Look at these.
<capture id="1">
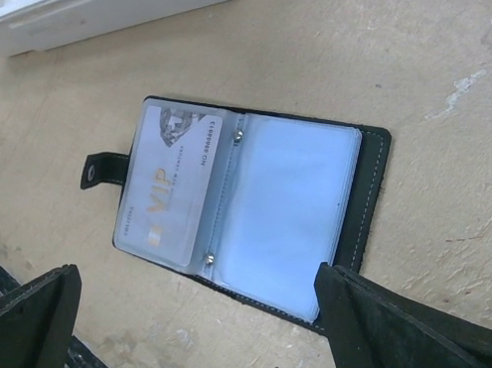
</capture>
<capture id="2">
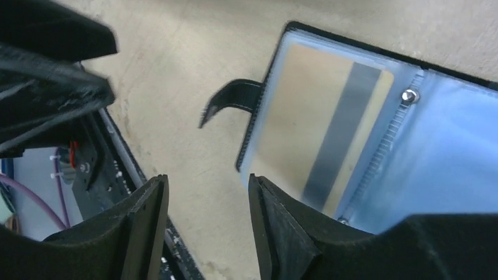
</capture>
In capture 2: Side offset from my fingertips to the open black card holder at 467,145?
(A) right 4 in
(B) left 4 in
A
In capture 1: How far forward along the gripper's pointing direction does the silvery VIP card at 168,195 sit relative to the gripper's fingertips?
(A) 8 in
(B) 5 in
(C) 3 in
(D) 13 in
C
